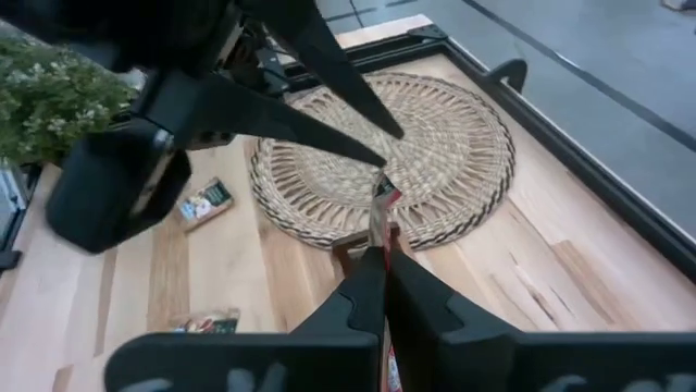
Q: Give me the depth of the spot at pixel (530, 17).
a. 3591 millimetres
b. 1744 millimetres
c. 2502 millimetres
d. 1215 millimetres
A: c
Q: Of the spot at pixel (216, 95) and the spot at pixel (228, 190), which is a longer way from the camera?
a. the spot at pixel (216, 95)
b. the spot at pixel (228, 190)
A: b
Q: Work out how far the spot at pixel (519, 43) is from the spot at pixel (211, 29).
a. 2632 millimetres
b. 4619 millimetres
A: a
Q: Ranking the spot at pixel (211, 29) and the spot at pixel (519, 43) by distance from the camera, which comes out farther?
a. the spot at pixel (519, 43)
b. the spot at pixel (211, 29)
A: a
Q: Is the spot at pixel (596, 175) less than 1000 millimetres away from where the picture was taken?
a. Yes
b. No
A: a
Q: Depth of the spot at pixel (47, 132) from the viewer?
a. 213 millimetres
b. 388 millimetres
c. 1287 millimetres
d. 706 millimetres
A: b
Q: Compute the norm of the vector from the spot at pixel (47, 132) to the spot at pixel (216, 95).
a. 388 millimetres
b. 1679 millimetres
c. 632 millimetres
d. 1030 millimetres
A: a
Q: Straight-line distance, the spot at pixel (228, 190) to the spot at pixel (530, 17)?
a. 4989 millimetres
b. 2795 millimetres
c. 8905 millimetres
A: b
